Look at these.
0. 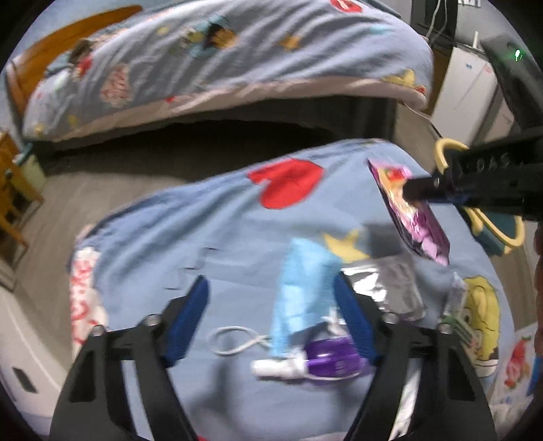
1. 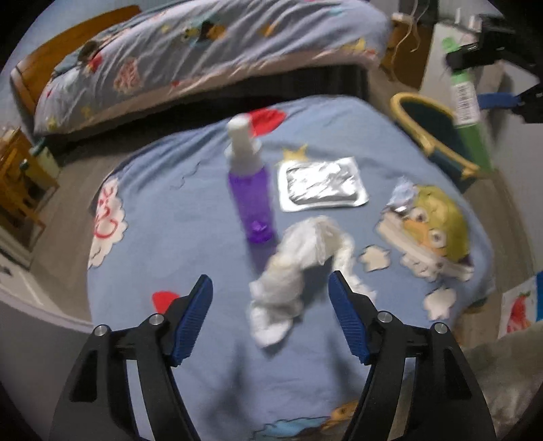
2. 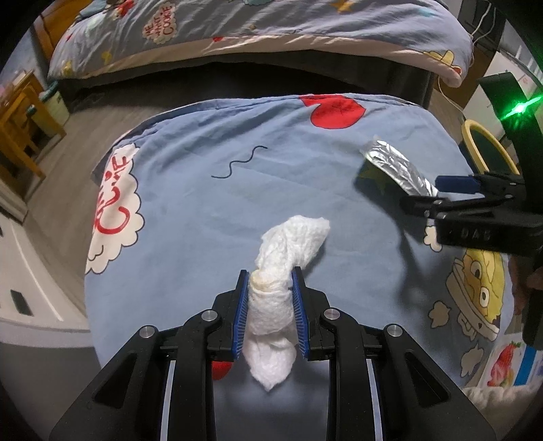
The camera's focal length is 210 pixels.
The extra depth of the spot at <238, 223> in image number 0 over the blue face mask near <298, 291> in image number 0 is 6.8 centimetres.
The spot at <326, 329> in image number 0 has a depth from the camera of 15.5 centimetres.
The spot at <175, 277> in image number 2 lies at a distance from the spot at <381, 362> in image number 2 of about 14.8 centimetres.
